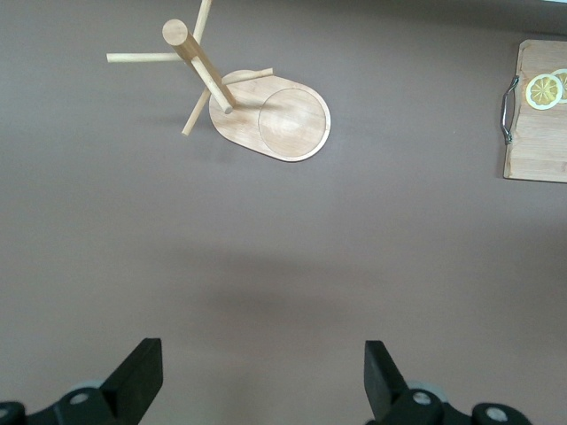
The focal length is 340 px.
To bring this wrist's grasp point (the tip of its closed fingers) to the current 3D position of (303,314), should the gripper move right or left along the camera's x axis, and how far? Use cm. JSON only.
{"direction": "right", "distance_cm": 4.3}

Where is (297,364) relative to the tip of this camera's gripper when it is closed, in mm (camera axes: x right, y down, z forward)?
(31, 223, 494)

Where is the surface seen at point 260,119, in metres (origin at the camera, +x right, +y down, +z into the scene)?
(-0.045, -0.172, 0.608)

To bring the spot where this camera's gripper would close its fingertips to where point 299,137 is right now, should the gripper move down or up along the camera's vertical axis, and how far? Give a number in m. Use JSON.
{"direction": "up", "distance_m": 0.202}

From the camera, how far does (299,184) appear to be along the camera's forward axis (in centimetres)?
62.6

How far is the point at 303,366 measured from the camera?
2.162 feet

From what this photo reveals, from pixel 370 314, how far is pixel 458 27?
21.28 inches

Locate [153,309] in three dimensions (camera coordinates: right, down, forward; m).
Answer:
(-0.252, 0.177, 0.650)

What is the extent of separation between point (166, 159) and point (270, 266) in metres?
0.27

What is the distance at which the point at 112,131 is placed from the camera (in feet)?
2.03

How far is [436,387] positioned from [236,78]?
2.190ft

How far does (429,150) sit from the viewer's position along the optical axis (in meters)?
0.62

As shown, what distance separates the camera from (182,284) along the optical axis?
645 mm

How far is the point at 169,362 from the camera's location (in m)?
0.66

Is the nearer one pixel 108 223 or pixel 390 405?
pixel 390 405

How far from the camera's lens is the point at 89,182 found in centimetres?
62.8

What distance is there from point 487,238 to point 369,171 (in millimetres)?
254

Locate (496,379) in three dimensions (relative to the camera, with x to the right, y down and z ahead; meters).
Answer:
(0.407, 0.316, 0.659)

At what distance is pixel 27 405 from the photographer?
2.199ft

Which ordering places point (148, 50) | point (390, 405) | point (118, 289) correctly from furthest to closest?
point (118, 289) > point (148, 50) > point (390, 405)

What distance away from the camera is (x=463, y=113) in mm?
612

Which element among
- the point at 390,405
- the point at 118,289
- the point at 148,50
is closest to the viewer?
the point at 390,405

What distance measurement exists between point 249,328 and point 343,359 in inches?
7.50

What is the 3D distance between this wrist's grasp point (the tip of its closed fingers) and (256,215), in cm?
47.4

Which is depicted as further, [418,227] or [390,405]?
[418,227]

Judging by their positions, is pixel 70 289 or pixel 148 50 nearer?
pixel 148 50

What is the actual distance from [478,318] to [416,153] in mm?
335
